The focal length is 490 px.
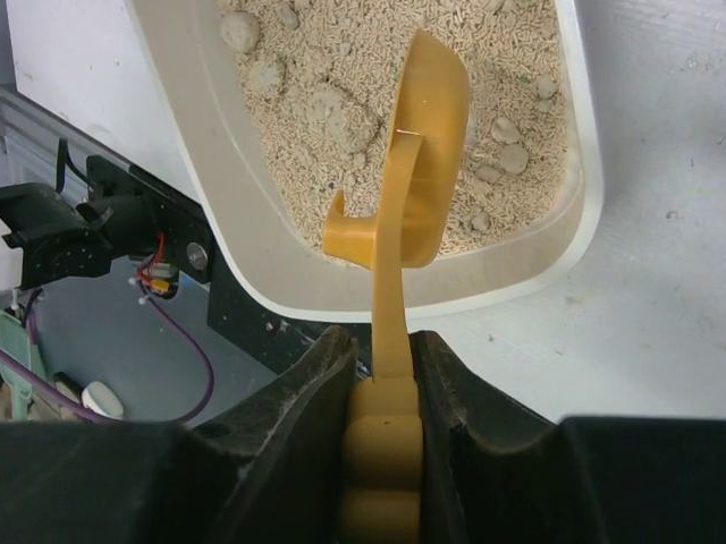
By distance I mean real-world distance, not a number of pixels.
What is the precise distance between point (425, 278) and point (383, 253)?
20.8 centimetres

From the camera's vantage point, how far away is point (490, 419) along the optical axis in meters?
0.075

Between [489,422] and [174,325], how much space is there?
587 mm

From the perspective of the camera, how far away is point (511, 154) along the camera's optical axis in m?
0.309

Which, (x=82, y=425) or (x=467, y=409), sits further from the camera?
(x=467, y=409)

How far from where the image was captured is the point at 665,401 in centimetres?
31.2

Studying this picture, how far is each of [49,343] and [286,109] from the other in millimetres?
689

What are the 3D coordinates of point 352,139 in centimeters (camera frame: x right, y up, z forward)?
(-0.7, 9.7, 36.2)

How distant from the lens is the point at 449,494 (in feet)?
0.225

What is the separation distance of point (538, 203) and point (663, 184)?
0.071 meters

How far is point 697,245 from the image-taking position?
10.70 inches

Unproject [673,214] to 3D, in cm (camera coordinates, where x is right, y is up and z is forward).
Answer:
(18.0, 3.3, 27.3)

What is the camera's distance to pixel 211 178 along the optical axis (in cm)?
37.8

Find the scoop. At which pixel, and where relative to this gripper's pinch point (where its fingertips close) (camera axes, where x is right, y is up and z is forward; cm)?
(424, 136), offset (1.9, 7.1, 4.3)

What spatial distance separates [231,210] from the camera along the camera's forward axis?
0.386 meters

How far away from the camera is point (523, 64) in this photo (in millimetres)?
284

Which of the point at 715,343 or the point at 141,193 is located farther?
the point at 141,193

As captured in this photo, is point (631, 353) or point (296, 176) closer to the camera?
point (631, 353)
